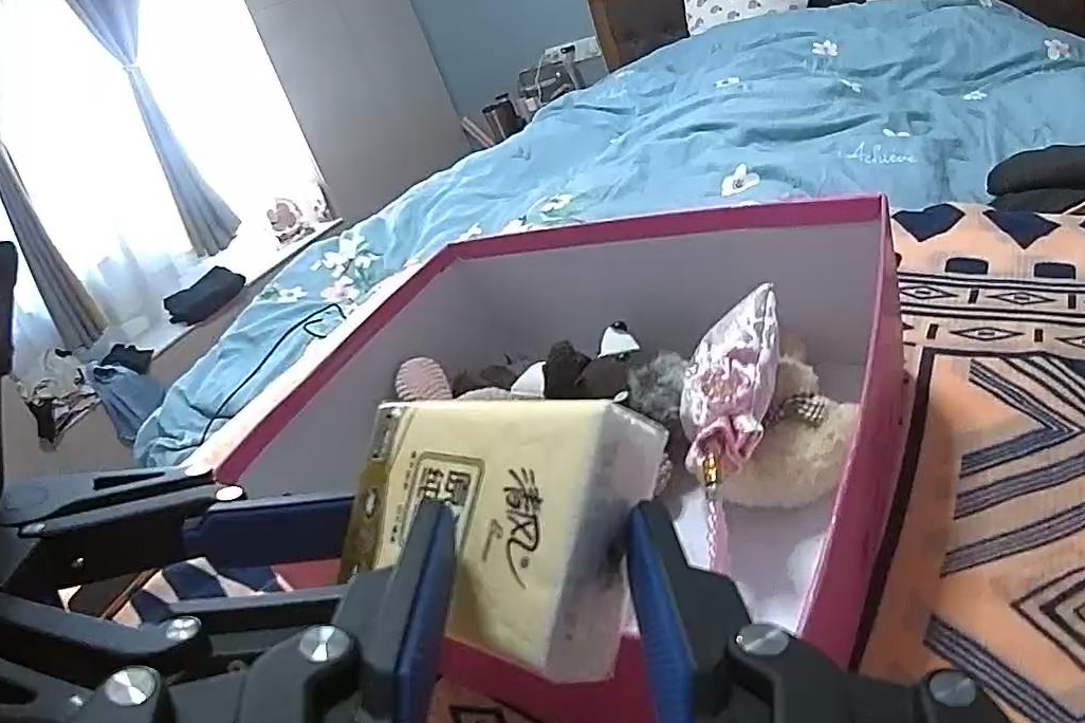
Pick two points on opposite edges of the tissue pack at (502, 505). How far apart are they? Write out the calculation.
Physical span ≈ 5.0 cm
Edges: (467, 644), (529, 400)
Span in pixels = √((529 − 467)² + (644 − 400)²) = 252 px
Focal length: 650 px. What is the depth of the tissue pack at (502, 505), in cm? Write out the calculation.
Depth = focal length × physical span ÷ span in pixels = 650 × 5.0 ÷ 252 = 12.9 cm
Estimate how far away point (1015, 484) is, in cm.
23.4
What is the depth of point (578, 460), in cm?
11.6
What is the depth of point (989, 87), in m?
1.008
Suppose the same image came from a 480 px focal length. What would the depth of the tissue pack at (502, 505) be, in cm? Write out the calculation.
Depth = focal length × physical span ÷ span in pixels = 480 × 5.0 ÷ 252 = 9.5 cm
